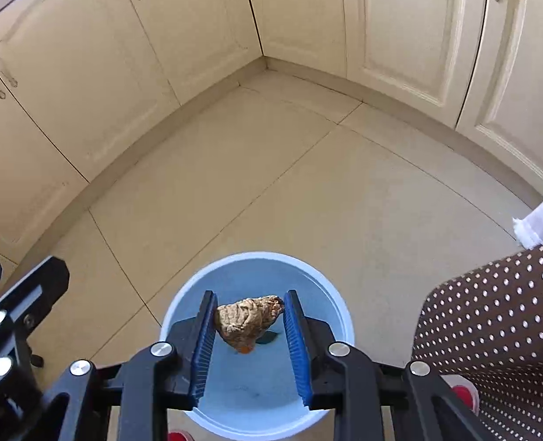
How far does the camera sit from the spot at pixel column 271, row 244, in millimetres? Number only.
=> 655
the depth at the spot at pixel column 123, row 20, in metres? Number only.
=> 0.545
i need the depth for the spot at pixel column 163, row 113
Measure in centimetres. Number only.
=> 86.2
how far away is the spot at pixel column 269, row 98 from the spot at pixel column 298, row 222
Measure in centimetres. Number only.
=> 56.0
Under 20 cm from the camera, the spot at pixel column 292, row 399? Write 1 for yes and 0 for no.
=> 0
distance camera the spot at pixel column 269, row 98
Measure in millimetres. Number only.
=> 971
